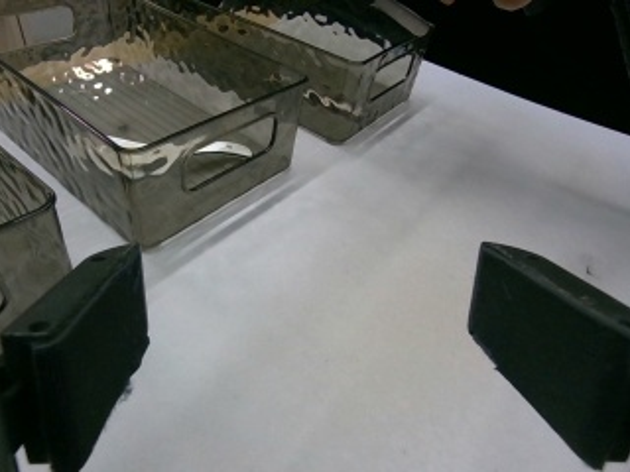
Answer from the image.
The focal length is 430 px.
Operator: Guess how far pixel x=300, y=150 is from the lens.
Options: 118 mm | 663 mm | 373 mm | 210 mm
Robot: 373 mm
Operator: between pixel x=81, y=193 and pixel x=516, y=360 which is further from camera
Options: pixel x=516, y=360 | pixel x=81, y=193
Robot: pixel x=81, y=193
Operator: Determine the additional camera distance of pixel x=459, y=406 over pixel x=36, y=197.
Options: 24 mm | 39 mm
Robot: 39 mm
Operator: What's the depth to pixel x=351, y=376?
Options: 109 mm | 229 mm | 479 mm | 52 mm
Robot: 229 mm
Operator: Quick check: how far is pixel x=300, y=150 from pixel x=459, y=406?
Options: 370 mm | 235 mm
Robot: 235 mm
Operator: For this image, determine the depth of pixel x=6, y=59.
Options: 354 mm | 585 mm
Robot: 354 mm
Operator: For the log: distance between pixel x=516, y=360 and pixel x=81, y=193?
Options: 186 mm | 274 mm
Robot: 274 mm
